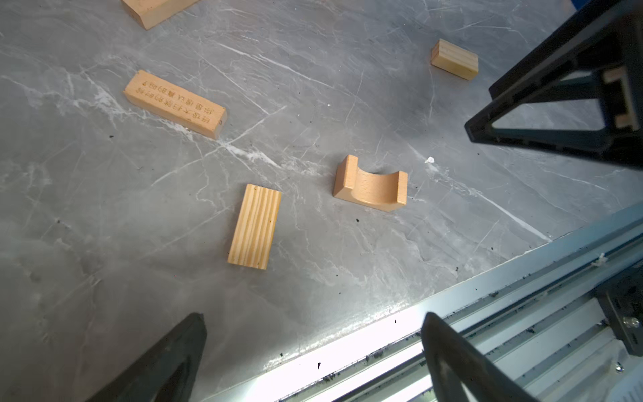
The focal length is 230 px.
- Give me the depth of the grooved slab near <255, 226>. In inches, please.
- 7.0 in
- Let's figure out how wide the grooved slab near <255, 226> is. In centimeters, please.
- 3.0 cm
